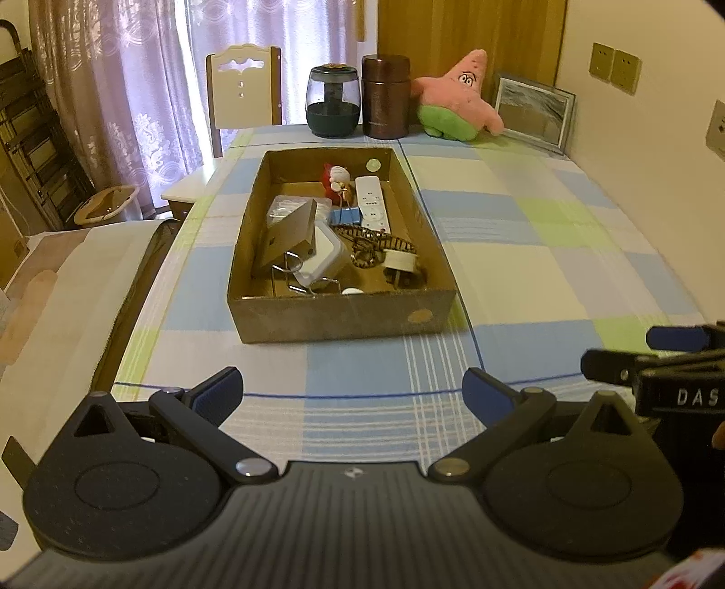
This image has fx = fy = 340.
Which one is more in the foreground, the surface at (473, 398) or the surface at (182, 136)? -> The surface at (473, 398).
Which one is more in the foreground, the surface at (268, 453) or the surface at (445, 340)? -> The surface at (268, 453).
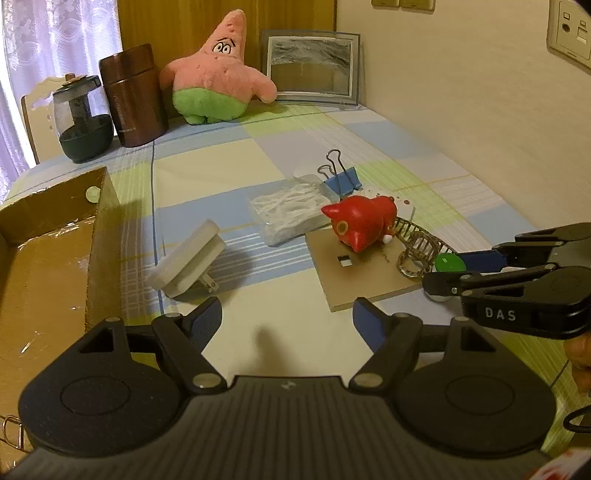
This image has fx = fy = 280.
Which one is more in the foreground, the surface at (445, 233) or the surface at (305, 352)? -> The surface at (305, 352).
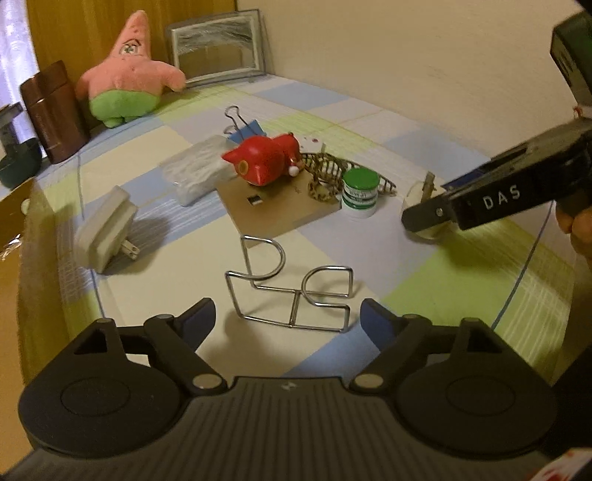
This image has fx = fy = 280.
Which one is more in the foreground, the surface at (471, 100) or the surface at (465, 341)? -> The surface at (465, 341).
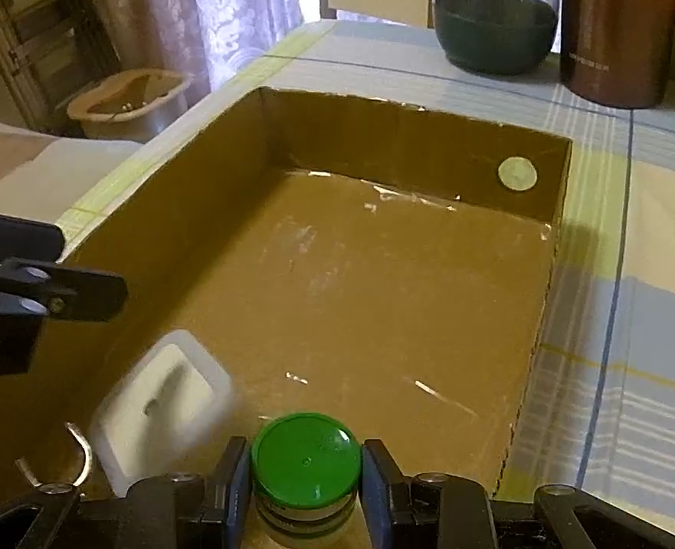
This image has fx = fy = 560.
Which one is more in the foreground, the surface at (494, 192) or the surface at (550, 299)? -> The surface at (550, 299).
